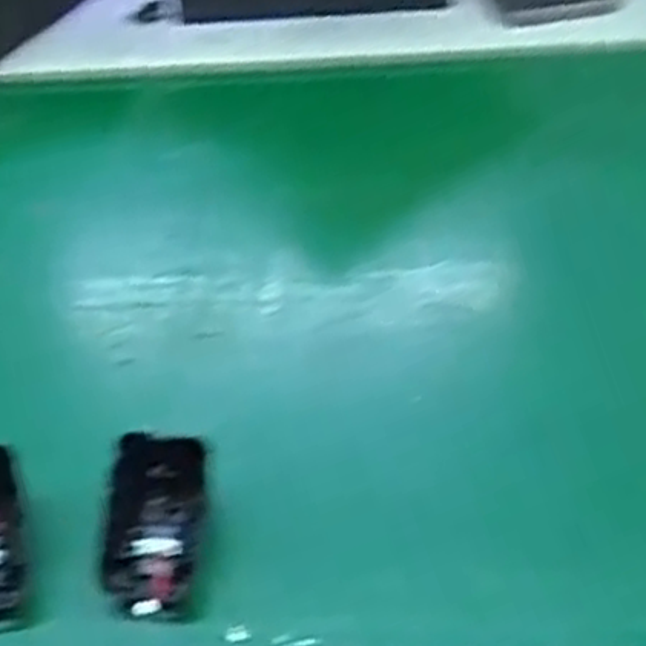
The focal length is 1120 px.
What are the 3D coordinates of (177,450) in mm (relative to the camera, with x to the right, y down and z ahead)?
(-61, 54, 463)

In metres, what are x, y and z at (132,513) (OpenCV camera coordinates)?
(-0.080, 0.081, 0.463)

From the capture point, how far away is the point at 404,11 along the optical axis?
751 millimetres

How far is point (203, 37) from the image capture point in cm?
74.7

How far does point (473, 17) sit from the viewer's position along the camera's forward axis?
74.3 centimetres

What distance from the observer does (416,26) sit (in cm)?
75.3

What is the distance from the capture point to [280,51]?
758 mm

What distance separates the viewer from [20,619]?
0.458 metres

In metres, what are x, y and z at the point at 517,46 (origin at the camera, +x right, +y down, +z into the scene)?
(0.123, -0.175, 0.739)

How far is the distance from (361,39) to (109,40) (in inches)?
6.52

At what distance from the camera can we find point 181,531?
1.527 ft

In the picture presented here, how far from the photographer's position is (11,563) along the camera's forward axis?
1.527ft

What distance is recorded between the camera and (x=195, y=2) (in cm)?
73.4
